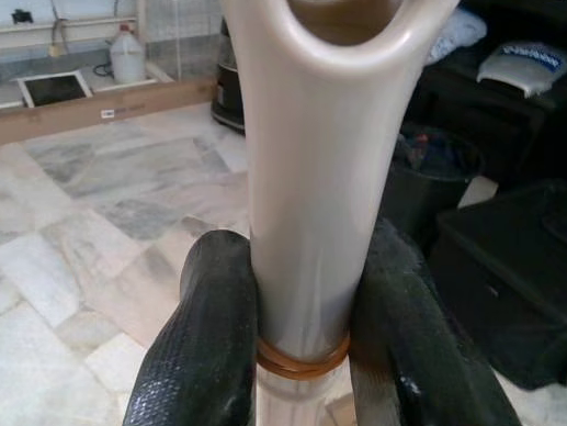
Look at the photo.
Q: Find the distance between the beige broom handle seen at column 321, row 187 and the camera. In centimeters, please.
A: ~6.5 cm.
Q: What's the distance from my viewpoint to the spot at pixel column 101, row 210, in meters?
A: ~1.283 m.
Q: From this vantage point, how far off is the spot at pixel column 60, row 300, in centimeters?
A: ~101.1 cm.
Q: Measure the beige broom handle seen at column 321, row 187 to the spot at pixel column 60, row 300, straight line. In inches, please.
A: ~43.3 in.
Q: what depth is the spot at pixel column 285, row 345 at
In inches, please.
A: ~3.4 in.
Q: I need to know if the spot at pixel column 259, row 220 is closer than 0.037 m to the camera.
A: Nope.
